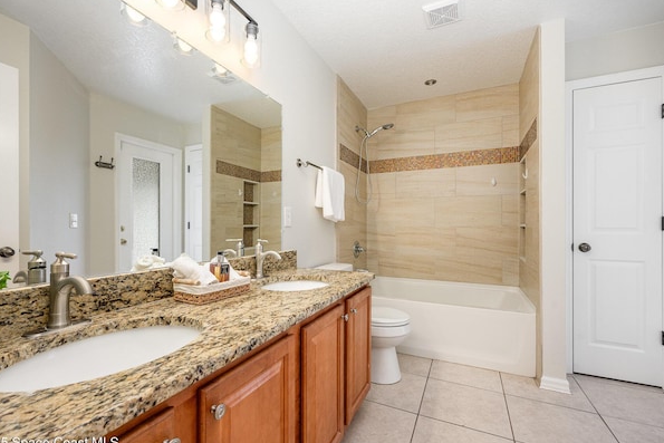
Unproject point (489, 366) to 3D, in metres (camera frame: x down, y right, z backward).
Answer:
(1.07, 1.16, -2.26)

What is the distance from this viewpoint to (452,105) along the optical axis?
3.13 metres

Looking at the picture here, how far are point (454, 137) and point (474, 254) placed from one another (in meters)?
1.19

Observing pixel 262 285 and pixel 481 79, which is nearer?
pixel 262 285

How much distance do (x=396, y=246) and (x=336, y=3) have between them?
2.28 meters

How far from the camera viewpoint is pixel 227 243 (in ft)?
4.99

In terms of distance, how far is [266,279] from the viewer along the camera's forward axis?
60.3 inches

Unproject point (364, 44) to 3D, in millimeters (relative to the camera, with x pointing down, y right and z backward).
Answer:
(-1305, 235, -2263)

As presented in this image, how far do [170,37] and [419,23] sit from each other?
1583 mm

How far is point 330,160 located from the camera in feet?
8.52

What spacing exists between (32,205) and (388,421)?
1.80m

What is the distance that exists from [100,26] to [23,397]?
1104 millimetres

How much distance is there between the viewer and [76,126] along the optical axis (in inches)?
36.3

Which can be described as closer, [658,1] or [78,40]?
[78,40]

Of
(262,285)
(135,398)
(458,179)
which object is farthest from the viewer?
(458,179)

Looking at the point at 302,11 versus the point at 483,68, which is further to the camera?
the point at 483,68

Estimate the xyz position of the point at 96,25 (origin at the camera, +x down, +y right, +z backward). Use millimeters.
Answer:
(-640, -770, -978)

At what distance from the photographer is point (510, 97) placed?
292 centimetres

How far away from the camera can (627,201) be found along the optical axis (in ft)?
6.91

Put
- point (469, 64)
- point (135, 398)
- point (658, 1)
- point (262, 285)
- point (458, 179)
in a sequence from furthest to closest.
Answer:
point (458, 179) > point (469, 64) > point (658, 1) > point (262, 285) > point (135, 398)

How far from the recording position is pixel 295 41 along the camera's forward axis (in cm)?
209

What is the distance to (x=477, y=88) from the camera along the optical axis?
3.00 metres

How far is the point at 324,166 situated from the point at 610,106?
2.02m
